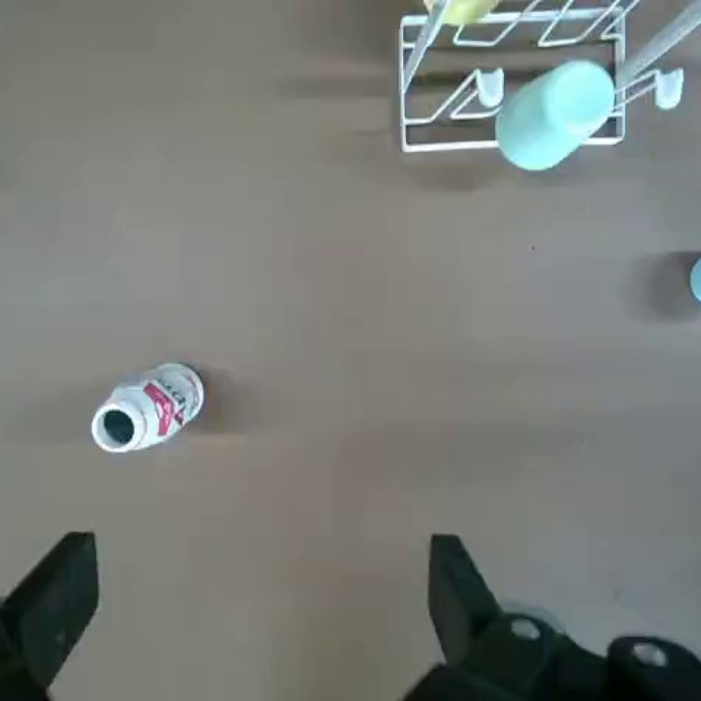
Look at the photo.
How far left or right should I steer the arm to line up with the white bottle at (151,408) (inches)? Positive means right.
-4.5

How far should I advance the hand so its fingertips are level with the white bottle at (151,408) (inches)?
11.8

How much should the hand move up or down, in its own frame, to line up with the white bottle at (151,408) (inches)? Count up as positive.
-1.1

